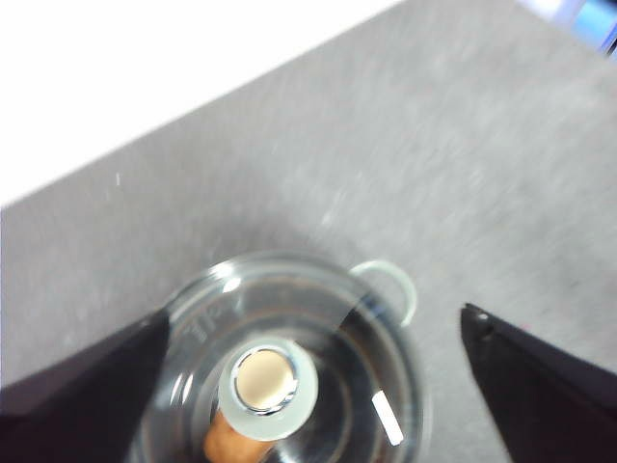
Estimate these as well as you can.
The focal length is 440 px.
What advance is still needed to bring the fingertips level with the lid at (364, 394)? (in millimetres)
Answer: 212 mm.
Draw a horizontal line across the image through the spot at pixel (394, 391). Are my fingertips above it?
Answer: Yes.
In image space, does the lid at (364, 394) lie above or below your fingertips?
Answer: Below.
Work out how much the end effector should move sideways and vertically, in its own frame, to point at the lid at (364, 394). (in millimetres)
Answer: Right: 45 mm, down: 211 mm.
